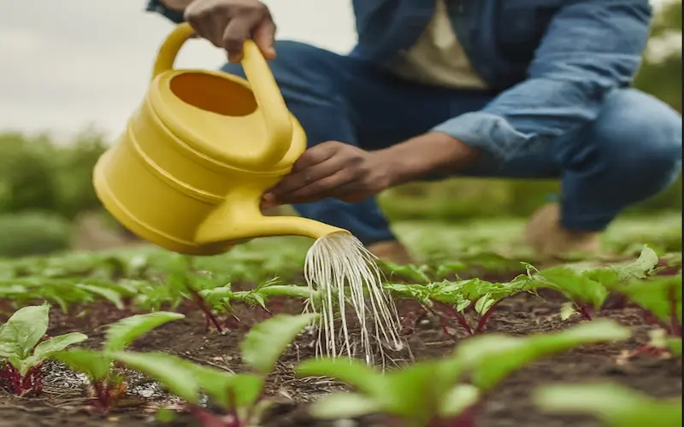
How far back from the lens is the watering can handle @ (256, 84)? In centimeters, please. The depth is 125.6 centimeters.
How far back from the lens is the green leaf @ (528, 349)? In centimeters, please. The depth is 81.1 centimeters.
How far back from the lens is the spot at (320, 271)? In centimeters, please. The depth is 117.2 centimeters.
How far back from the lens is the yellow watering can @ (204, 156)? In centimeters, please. The depth is 126.9 centimeters.
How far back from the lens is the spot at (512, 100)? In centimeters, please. The depth is 149.9 centimeters.
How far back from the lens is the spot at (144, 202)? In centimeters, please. The depth is 136.2 centimeters.
